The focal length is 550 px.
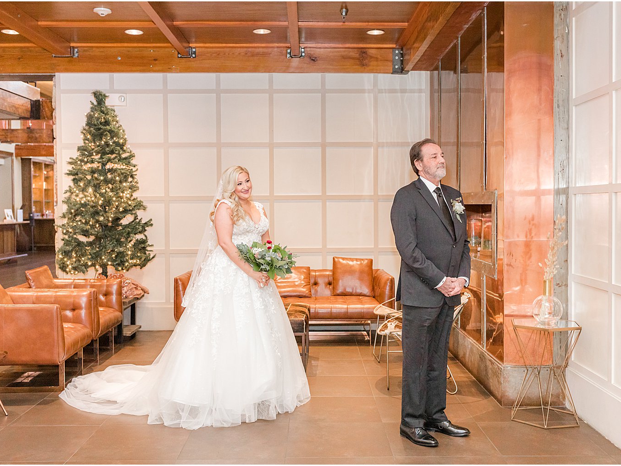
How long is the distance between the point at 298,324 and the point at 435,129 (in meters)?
3.39

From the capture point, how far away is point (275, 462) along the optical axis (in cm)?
353

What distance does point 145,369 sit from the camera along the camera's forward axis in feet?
17.7

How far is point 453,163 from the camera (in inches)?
258

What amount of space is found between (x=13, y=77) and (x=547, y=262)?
24.1ft

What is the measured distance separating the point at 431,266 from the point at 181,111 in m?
5.19

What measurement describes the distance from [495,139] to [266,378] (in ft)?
9.33

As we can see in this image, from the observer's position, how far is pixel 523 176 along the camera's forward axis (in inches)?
179

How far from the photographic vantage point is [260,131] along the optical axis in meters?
7.77

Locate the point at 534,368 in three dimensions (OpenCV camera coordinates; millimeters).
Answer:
(1841, 1114, 4492)

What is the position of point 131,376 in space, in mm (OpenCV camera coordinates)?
(-1659, 1336, 5175)

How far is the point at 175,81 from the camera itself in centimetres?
774

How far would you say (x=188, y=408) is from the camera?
4260 millimetres

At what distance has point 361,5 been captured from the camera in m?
5.92

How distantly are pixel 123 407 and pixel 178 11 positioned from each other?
13.7ft

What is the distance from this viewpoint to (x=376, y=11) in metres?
6.07

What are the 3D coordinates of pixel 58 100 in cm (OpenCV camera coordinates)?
(-350, -184, 774)

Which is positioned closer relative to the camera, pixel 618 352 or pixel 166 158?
pixel 618 352

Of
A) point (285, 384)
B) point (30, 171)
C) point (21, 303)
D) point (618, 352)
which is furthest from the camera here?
point (30, 171)

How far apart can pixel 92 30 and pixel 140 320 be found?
3.86 metres

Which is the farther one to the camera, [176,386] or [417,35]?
[417,35]

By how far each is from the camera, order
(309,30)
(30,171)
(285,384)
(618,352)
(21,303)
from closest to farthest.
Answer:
(618,352) → (285,384) → (21,303) → (309,30) → (30,171)

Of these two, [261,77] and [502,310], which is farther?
[261,77]
